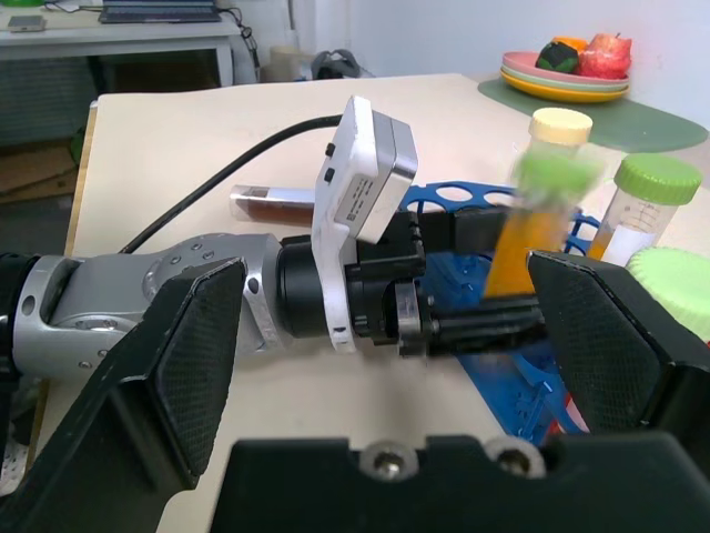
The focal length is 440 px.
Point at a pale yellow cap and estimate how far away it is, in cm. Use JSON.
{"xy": [553, 124], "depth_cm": 25.4}
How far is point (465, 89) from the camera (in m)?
0.74
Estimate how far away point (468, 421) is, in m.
0.23
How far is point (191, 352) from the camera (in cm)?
7.3
